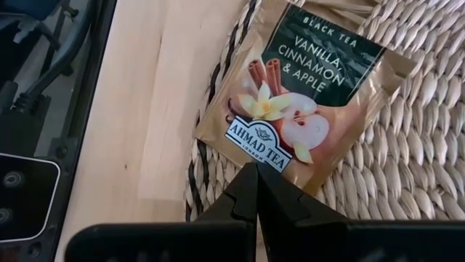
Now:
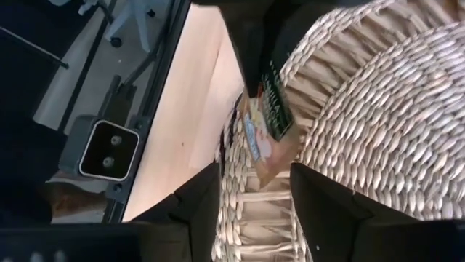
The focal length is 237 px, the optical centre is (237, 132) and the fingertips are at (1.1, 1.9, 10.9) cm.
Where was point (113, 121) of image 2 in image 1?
[9, 152]
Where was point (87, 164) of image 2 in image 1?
out of view
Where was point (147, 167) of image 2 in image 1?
[76, 209]
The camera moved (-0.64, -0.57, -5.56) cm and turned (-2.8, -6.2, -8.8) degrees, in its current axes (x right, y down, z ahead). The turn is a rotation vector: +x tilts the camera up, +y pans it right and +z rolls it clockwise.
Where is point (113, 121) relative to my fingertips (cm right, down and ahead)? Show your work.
In image 1: (9, 152)
Lens distortion: small
With the camera's turn undone = (9, 152) rotated by (2.8, 6.2, 8.8) degrees = (54, 109)
Disparity in x = 54 - 113 = -59 px
Pixels from centre = 54 - 237 = -183 px
Depth = (focal length * move right - pixels from centre * move ahead) / disparity = (237 * (-0.64) - (-183) * (-5.56)) / (-59) = (-151.68 - 1017.48) / (-59) = -1169.16 / (-59) = 19.8 cm
Right of the camera = (x - centre x) * depth / focal length = (113 - 237) * 19.8 / 237 = -10.4 cm
Down from the camera = (y - centre y) * depth / focal length = (121 - 132) * 19.8 / 237 = -0.9 cm
From the fingertips = (right, down, depth) - fingertips = (-10.4, -0.9, 19.8) - (1.1, 1.9, 10.9) = (-11.5, -2.8, 8.9) cm
Between the fingers? no
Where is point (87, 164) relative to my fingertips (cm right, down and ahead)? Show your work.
In image 1: out of view, so can't triangulate
Depth ≈ 17.4 cm
Right of the camera = (x - centre x) * depth / focal length = (87 - 237) * 17.4 / 237 = -11.0 cm
Down from the camera = (y - centre y) * depth / focal length = (164 - 132) * 17.4 / 237 = 2.3 cm
From the fingertips = (right, down, depth) - fingertips = (-11.0, 2.3, 17.4) - (1.1, 1.9, 10.9) = (-12.1, 0.4, 6.5) cm
Between the fingers? no
